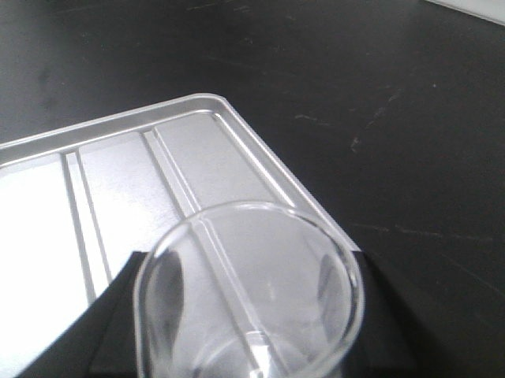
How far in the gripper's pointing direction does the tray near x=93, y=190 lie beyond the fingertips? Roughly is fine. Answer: The tray near x=93, y=190: 75 mm.
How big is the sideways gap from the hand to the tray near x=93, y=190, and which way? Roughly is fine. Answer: Just about 76 mm left.
